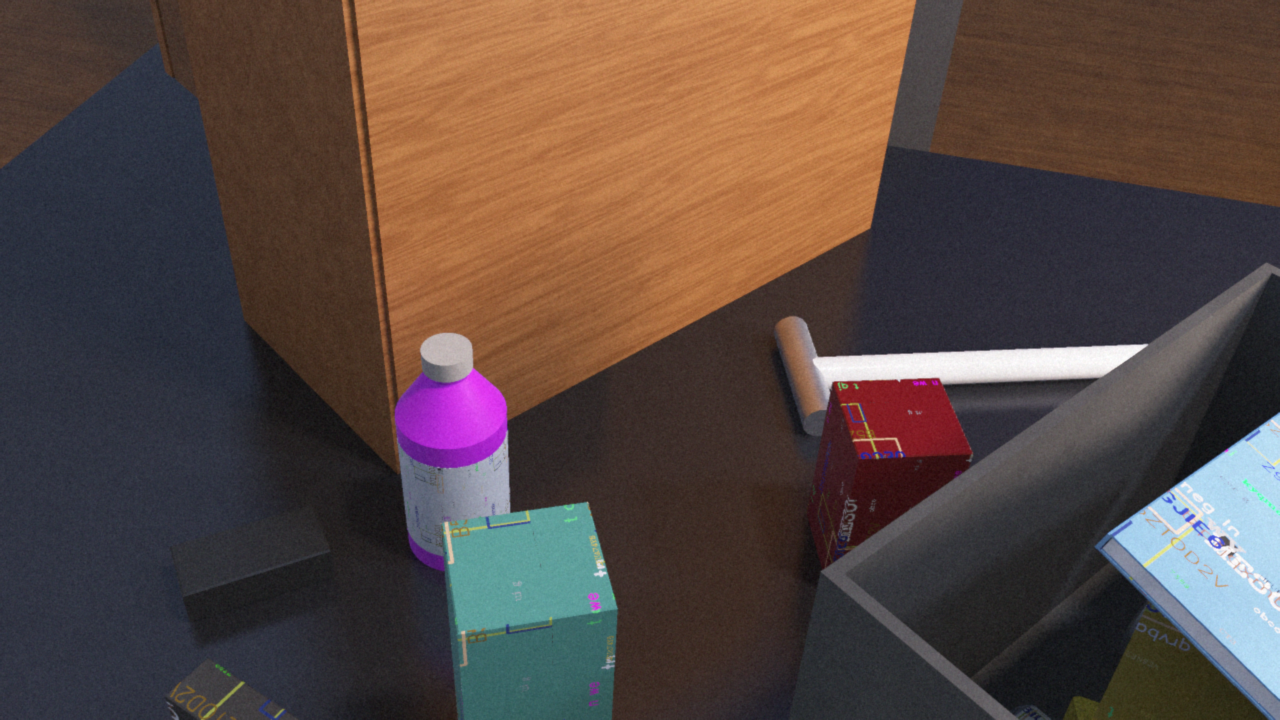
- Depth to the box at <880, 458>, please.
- Roughly 71.5 centimeters.
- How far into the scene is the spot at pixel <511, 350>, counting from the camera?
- 86.4 centimeters.
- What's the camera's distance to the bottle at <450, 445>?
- That's 71.9 centimeters.
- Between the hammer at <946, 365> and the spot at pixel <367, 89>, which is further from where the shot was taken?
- The hammer at <946, 365> is further away.
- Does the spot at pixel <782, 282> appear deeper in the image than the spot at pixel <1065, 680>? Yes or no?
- yes
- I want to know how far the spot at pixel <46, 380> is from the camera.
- It's roughly 91.3 centimeters from the lens.
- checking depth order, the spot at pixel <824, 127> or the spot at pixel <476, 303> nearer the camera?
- The spot at pixel <476, 303> is closer.
